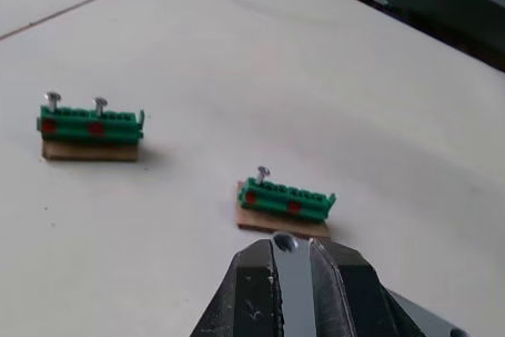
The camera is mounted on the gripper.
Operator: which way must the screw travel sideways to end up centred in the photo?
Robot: right
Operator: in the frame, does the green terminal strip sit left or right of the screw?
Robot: right
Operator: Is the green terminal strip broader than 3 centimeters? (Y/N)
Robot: N
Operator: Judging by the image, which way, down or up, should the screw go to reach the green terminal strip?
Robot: down
